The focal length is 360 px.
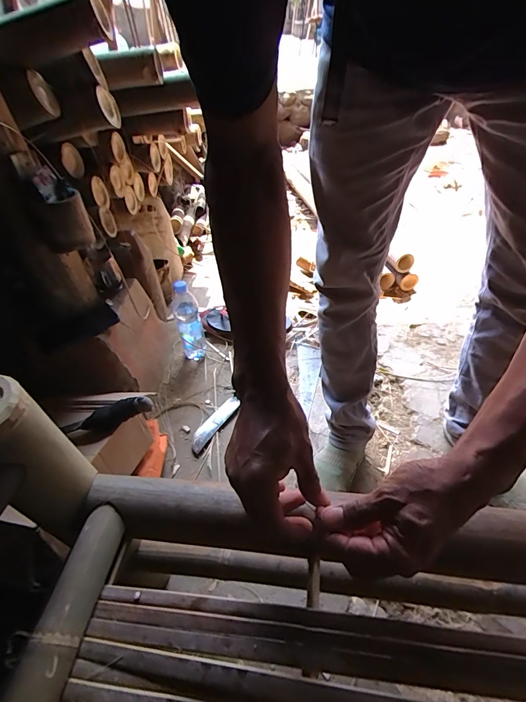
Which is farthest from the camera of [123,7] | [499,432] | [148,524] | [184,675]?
[123,7]

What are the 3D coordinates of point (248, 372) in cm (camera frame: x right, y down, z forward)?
(-1.3, 2.0, 32.8)

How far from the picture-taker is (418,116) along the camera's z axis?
1.413 ft

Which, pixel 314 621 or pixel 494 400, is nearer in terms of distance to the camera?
pixel 494 400

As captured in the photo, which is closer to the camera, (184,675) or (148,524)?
(184,675)

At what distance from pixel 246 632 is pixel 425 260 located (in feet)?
6.635

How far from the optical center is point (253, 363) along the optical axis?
325mm

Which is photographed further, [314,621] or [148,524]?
[148,524]

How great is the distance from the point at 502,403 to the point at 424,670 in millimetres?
222

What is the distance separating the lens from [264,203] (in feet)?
1.096

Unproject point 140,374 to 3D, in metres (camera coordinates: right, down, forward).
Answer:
(-0.297, 0.056, 0.858)

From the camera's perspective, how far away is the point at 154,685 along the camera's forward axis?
0.949ft

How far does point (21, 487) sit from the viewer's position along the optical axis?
12.49 inches

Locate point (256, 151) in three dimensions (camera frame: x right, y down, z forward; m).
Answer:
(-0.006, -0.178, 0.319)

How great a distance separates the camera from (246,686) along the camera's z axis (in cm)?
27.9

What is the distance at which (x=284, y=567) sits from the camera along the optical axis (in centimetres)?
48.2

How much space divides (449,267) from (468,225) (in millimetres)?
225

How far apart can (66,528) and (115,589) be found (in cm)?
9.1

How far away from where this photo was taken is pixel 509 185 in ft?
1.493

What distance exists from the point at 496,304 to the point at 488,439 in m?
0.389

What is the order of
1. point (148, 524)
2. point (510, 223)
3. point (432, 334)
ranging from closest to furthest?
point (148, 524) < point (510, 223) < point (432, 334)

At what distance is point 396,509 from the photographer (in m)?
0.284

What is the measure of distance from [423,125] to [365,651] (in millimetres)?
561
